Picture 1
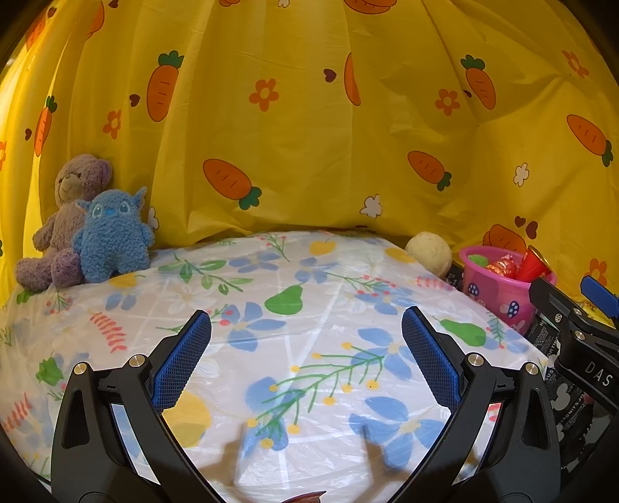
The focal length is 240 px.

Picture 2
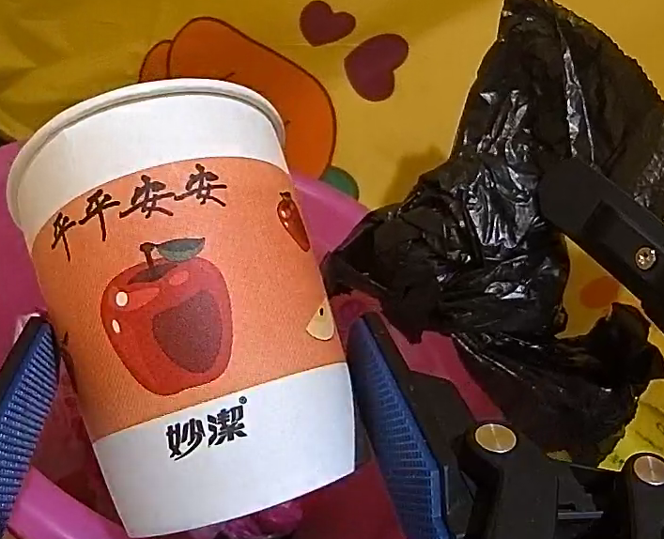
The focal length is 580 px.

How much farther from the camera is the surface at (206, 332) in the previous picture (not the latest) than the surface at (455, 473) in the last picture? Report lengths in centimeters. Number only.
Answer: 2.3
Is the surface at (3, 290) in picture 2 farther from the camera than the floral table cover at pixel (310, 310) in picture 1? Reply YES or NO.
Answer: NO
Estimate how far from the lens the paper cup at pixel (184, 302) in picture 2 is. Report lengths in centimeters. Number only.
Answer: 9.3
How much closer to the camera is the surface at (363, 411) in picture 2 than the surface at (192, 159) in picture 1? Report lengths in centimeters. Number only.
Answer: 33.6
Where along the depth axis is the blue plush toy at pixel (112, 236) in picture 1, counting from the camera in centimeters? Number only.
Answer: 35.1
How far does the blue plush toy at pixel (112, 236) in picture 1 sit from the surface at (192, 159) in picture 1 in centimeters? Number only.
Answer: 23.7
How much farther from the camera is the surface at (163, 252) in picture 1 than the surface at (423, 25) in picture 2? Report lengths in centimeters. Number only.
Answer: 12.4
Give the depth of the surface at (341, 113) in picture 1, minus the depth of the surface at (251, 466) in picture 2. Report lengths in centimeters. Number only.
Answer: 33.9
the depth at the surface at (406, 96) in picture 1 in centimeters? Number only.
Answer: 52.1
